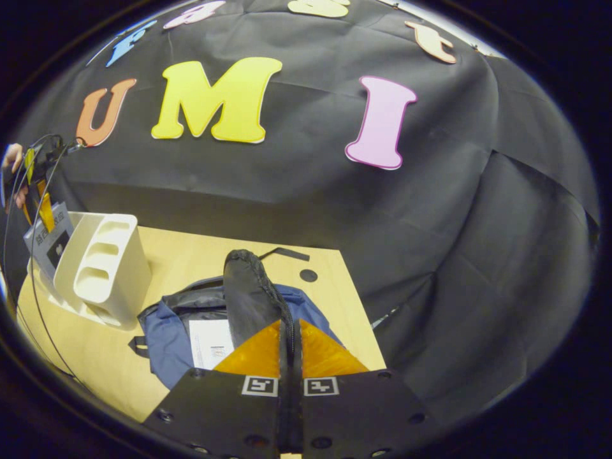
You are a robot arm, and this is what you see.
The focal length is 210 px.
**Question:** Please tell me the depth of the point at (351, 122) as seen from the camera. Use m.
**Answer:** 0.488 m

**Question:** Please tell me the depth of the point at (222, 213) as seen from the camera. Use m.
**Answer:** 0.616 m

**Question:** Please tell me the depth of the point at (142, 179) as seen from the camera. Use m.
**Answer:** 0.510 m

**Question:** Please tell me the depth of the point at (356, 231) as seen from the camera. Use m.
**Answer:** 0.686 m

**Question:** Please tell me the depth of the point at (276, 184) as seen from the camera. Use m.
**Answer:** 0.574 m

